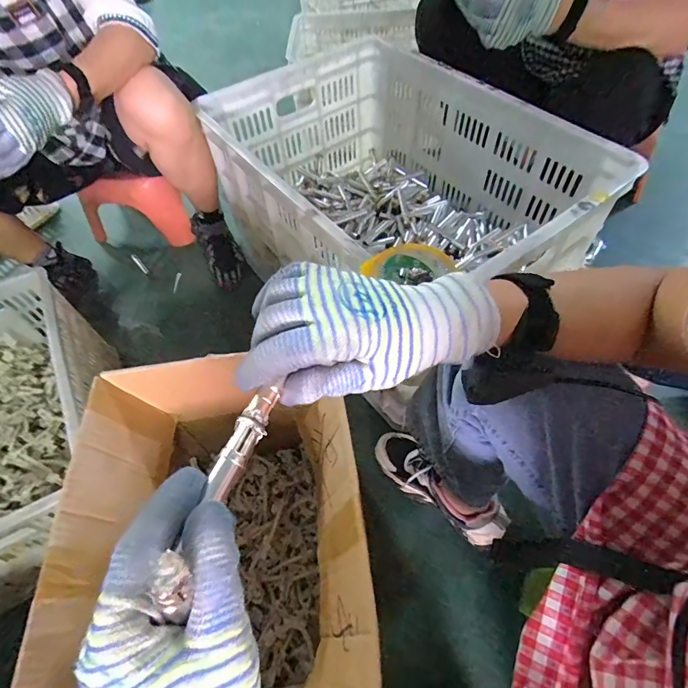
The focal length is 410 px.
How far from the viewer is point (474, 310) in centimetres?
27.7

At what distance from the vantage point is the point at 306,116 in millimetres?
931

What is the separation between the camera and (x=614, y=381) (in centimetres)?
35.8

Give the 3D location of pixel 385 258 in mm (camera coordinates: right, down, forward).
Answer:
(51, -105, 509)

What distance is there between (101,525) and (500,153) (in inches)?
34.25

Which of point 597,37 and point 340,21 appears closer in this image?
point 597,37

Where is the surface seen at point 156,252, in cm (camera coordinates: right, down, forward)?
(-50.5, -24.7, 111.4)

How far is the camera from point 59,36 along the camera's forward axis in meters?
0.722

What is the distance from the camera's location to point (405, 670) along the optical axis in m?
0.620

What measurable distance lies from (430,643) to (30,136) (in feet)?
3.043

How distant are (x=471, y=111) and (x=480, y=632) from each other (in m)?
0.915

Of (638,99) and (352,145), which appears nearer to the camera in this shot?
(638,99)

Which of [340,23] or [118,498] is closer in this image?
[118,498]

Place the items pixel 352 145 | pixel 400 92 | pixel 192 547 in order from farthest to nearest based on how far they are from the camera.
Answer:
1. pixel 352 145
2. pixel 400 92
3. pixel 192 547

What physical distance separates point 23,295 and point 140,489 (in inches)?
20.26

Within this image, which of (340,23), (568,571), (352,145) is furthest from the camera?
(340,23)

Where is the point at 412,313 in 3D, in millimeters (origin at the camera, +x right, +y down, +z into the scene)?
(43, -19, 261)

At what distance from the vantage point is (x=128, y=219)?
3.564 feet

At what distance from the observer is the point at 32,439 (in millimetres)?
705

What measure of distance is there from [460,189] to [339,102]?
1.133ft

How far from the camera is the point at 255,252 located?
1018mm

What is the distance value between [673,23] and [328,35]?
94.6 centimetres

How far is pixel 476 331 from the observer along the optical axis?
0.913 ft
